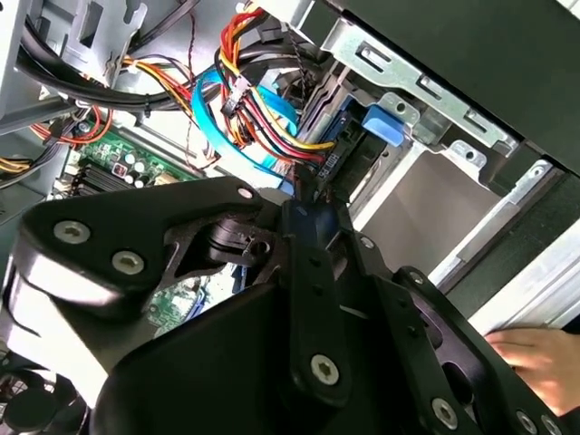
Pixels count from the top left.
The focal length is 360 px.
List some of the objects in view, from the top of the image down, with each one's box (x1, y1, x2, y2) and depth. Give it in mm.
1. black cable: [128, 0, 200, 54], 269 mm
2. metal drive bay bracket: [63, 0, 148, 85], 222 mm
3. multicolored wire bundle: [216, 8, 334, 163], 141 mm
4. black cable: [21, 17, 82, 83], 167 mm
5. metal drive bay bracket: [321, 18, 518, 157], 122 mm
6. black cable: [239, 42, 319, 63], 212 mm
7. green circuit board: [76, 132, 198, 184], 302 mm
8. metal drive bay bracket: [429, 160, 555, 286], 147 mm
9. green circuit board: [148, 278, 200, 337], 377 mm

